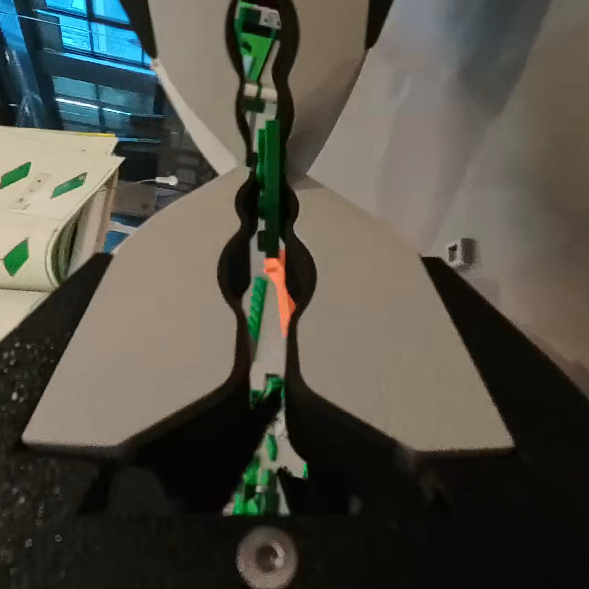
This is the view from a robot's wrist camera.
Input: What is the depth value of the flat green lego plate near [271, 181]?
(A) 11.7 centimetres
(B) 3.7 centimetres
(C) 2.1 centimetres
(D) 6.6 centimetres
Output: (A)
Input: Find the depth of the open instruction booklet near [7, 226].
(A) 27.6 centimetres
(B) 82.2 centimetres
(C) 47.7 centimetres
Output: (C)
Input: For this image, is point [359, 391] less than 4.2 centimetres away from the camera?
(A) Yes
(B) No
Output: (B)
Input: Who's farther from the camera here, point [13, 487] or point [175, 287]?
(A) point [13, 487]
(B) point [175, 287]
Output: (B)
